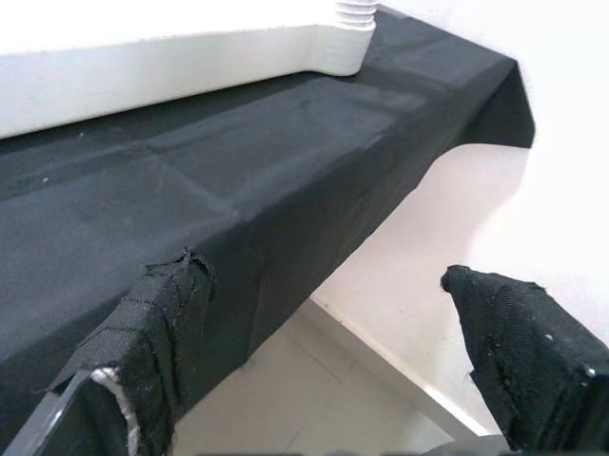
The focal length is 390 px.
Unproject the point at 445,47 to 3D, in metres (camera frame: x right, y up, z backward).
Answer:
(0.165, 0.223, -0.469)

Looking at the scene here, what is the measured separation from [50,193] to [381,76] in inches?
11.70

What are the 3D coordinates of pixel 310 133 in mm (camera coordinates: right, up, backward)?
(1, 65, -259)

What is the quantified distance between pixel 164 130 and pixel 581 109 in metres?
0.500

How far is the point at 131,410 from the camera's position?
0.065 meters

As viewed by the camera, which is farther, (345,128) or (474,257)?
(474,257)

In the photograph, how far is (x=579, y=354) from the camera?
65mm

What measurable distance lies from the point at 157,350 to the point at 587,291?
689 mm

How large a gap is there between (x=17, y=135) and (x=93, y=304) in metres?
0.117

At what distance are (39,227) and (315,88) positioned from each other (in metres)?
0.224

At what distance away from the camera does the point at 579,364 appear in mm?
64

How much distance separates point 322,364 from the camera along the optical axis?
1027 mm

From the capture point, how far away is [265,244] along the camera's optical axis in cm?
21.0

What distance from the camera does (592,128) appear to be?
48.3cm

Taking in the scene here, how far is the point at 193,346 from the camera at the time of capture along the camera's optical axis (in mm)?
90

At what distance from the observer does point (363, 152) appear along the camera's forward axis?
26.2 cm

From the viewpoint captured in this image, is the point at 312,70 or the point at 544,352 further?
the point at 312,70

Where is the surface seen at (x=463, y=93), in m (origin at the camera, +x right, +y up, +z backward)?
(0.161, 0.144, -0.406)

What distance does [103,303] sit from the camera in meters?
0.134

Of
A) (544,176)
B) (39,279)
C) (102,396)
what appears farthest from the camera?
(544,176)

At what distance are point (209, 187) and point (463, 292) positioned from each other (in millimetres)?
138

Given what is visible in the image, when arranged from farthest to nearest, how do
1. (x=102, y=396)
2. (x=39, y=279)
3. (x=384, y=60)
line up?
(x=384, y=60) > (x=39, y=279) > (x=102, y=396)

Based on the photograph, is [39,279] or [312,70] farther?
[312,70]
